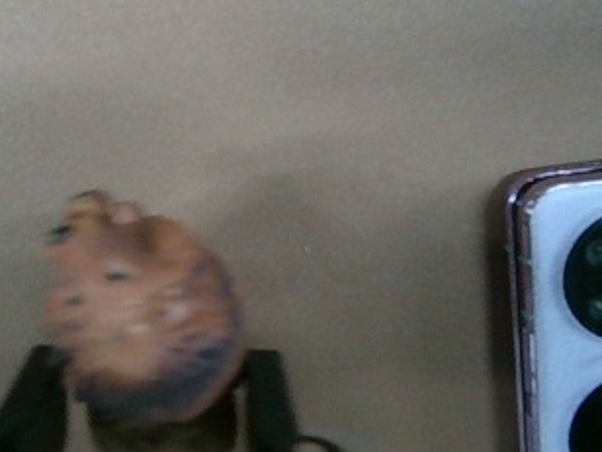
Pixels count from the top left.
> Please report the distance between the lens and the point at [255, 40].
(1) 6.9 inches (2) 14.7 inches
(1)
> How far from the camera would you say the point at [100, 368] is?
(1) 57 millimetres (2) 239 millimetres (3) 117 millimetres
(3)
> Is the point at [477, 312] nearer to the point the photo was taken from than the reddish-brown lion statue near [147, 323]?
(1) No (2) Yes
(1)
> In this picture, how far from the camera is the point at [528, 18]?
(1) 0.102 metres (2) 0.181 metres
(2)
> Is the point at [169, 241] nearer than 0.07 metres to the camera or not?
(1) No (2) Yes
(1)
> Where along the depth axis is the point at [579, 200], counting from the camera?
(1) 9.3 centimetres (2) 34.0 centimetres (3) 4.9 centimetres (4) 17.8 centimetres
(4)
